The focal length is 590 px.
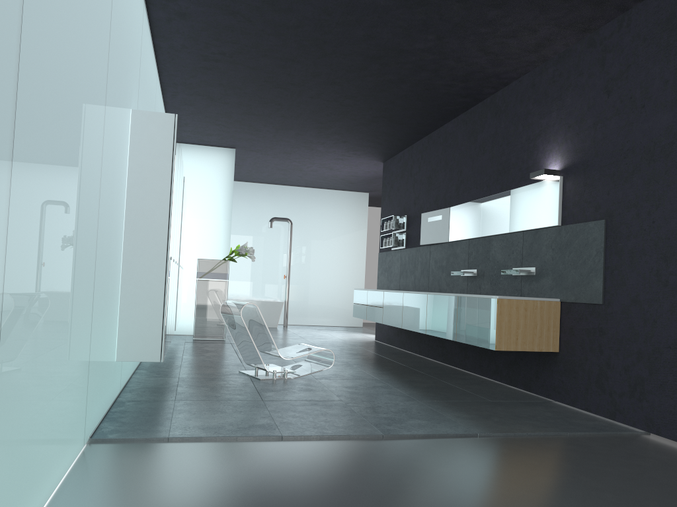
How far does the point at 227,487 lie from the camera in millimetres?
3181

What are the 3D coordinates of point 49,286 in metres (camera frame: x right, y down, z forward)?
(-1.30, 0.09, 2.63)

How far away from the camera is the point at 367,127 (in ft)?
32.2

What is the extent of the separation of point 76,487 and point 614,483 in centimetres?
310

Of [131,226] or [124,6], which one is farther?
[131,226]

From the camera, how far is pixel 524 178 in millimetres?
7003

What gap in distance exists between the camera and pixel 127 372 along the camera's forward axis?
19.9ft

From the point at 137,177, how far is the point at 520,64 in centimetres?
451

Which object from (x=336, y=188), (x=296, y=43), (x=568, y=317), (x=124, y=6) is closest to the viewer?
(x=124, y=6)

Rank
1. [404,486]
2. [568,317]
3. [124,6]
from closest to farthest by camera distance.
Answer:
[404,486] → [124,6] → [568,317]

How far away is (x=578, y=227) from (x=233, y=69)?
4.56 meters

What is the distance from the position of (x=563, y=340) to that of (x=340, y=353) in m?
4.31

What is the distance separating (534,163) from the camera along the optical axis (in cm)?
681

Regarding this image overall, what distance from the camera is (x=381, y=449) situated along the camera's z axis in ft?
13.4

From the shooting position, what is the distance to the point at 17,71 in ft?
6.62

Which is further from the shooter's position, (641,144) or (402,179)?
(402,179)

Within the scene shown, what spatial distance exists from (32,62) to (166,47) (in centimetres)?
503

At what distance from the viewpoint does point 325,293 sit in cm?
1607

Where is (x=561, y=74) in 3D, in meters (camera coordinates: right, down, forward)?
(2.43, -2.09, 6.39)

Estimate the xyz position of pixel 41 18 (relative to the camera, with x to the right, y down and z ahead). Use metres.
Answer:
(-1.15, -0.96, 2.28)

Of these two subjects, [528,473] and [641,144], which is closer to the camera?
[528,473]

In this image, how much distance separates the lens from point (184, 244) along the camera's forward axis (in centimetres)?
1096

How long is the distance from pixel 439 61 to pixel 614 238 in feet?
9.52
